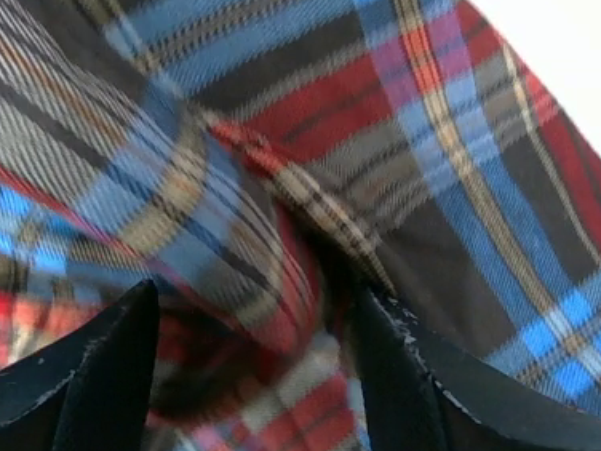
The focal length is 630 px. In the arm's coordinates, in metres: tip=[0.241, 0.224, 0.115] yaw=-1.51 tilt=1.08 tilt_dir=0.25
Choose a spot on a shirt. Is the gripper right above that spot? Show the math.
Shirt: at (286, 250)
Spot straight below the gripper: (254, 293)
Offset right in the image ≈ 0.013 m
Offset up in the image ≈ 0.008 m
Image right, in the arm's axes = (cos(yaw), sin(yaw)) = (cos(-1.51), sin(-1.51)) = (0.061, -0.998)
Image up, in the arm's axes = (-sin(yaw), cos(yaw)) = (0.998, 0.061)
Move = offset right · image right + offset up · image up = 0.013 · (0.061, -0.998) + 0.008 · (0.998, 0.061) = (0.009, -0.012) m
New position = tip + move = (0.241, 0.224) + (0.009, -0.012) = (0.250, 0.212) m
Distance to move = √(0.009² + (-0.012)²) = 0.015 m
Lined up (within 0.02 m)? 0.015 < 0.02, so yes
